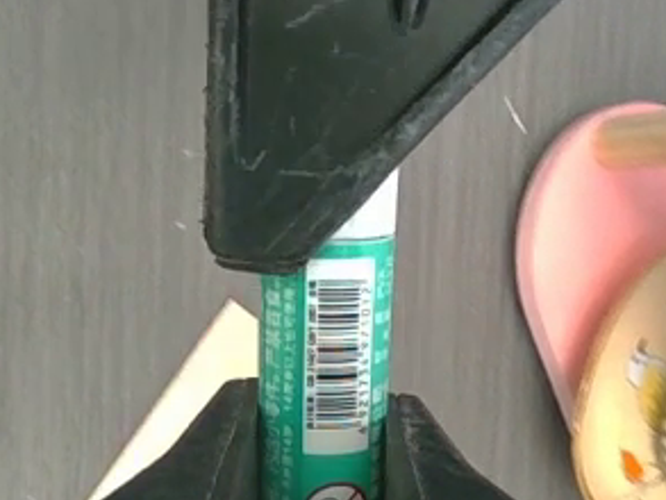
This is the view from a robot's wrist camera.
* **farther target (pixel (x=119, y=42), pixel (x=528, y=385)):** pixel (x=528, y=385)
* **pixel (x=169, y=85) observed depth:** 42.6 cm
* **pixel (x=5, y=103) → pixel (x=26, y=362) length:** 11.4 cm
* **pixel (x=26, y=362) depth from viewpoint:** 39.8 cm
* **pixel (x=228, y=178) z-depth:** 10.5 cm
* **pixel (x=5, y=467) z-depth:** 39.5 cm
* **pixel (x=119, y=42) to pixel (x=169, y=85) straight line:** 3.0 cm
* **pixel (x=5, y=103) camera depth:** 39.1 cm
